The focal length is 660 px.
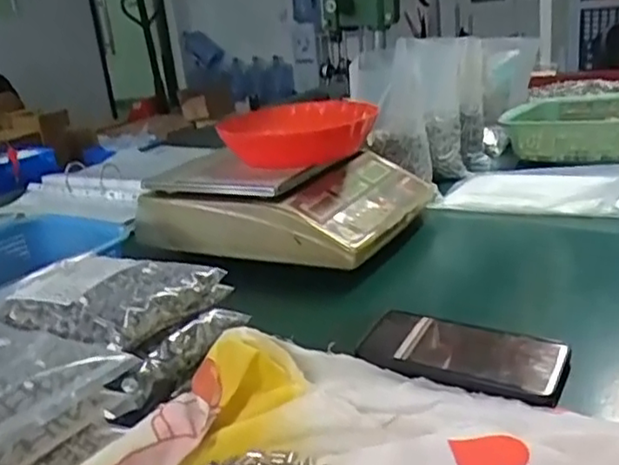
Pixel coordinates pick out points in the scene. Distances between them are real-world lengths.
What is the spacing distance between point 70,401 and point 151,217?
44.5 centimetres

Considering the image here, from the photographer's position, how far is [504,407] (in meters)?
0.481

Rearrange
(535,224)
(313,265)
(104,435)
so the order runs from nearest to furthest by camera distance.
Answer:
(104,435), (313,265), (535,224)

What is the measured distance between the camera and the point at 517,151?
3.621ft

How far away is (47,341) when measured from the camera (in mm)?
451

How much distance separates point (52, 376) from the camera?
16.30 inches

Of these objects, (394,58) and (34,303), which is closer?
(34,303)

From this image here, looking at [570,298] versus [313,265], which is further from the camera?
[313,265]

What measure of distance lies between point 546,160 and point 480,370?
0.658 metres

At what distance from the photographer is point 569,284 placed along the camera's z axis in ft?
2.182

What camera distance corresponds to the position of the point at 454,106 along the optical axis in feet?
3.799

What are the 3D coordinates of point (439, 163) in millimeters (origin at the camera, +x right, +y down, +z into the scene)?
(208, -110, 1056)

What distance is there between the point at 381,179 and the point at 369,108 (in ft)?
0.322

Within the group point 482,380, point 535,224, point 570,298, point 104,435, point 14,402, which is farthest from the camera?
point 535,224

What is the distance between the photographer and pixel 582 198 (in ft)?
2.800

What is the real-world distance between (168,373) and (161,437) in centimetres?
7.3

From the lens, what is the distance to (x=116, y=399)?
454 millimetres

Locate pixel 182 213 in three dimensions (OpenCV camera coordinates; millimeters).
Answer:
(-157, -23, 816)

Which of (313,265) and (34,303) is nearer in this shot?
(34,303)

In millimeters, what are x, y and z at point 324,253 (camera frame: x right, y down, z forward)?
(17, 24, 737)

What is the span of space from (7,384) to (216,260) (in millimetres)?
437

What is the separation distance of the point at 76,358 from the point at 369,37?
4.071ft

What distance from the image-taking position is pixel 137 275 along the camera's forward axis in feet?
1.800
